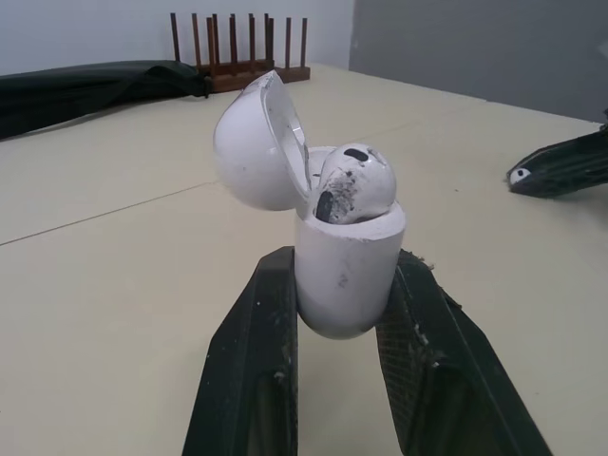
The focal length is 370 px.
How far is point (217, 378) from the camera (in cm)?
5.9
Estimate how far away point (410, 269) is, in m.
0.074
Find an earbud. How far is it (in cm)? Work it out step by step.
Pixel: (357, 182)
Endpoints: (319, 183), (395, 183)
Span in pixels = 395 - 319 = 76 px
Real span ≈ 1.4 cm
Depth = focal length * real span / span in pixels = 370 * 1.4 / 76 = 6.8 cm
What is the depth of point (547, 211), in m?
0.246
